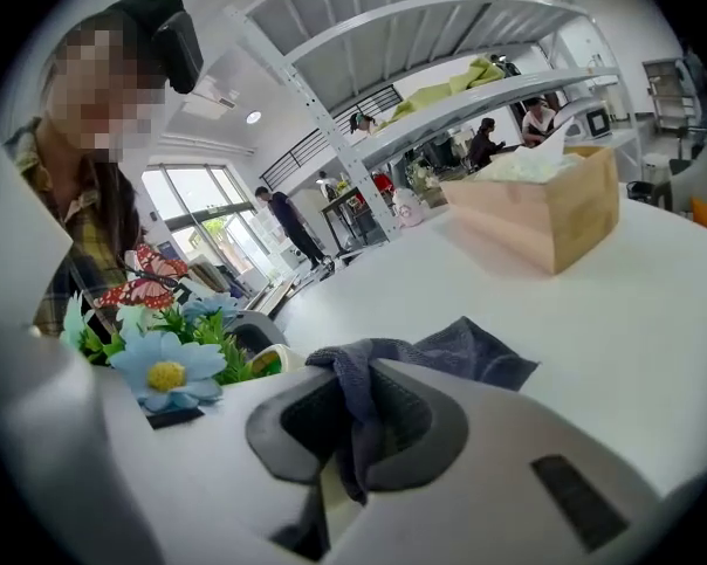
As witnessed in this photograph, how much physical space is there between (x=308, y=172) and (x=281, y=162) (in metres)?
1.179

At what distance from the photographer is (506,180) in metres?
0.110

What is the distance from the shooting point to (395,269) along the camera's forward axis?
0.307m

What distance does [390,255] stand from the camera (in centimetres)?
37.5

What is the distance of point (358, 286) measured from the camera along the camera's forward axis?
1.130ft

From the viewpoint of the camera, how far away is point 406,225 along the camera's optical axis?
0.707 metres

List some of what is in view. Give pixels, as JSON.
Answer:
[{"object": "cloth", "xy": [473, 349]}, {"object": "flowers", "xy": [164, 370]}, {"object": "wooden tissue box", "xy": [542, 208]}]

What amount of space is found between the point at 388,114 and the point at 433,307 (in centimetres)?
763.8

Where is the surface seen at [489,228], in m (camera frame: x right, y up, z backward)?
(0.173, 0.067, -0.184)

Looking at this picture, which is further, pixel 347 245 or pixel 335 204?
pixel 347 245

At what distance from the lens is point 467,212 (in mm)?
227

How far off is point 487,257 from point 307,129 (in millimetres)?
7309

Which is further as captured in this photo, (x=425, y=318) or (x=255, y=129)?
(x=255, y=129)

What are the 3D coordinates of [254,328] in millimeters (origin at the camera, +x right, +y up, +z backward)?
(-129, -60, -214)

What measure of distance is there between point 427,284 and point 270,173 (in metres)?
7.889

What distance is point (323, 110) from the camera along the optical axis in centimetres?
39.8

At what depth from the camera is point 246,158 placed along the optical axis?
545.5cm

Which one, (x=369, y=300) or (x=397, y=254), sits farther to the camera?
(x=397, y=254)
